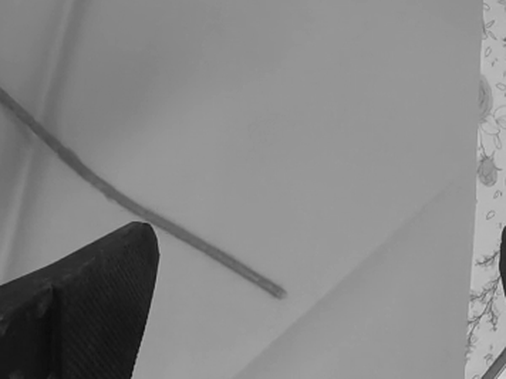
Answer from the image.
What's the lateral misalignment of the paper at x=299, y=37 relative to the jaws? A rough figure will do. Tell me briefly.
Should be 2 cm to the left.
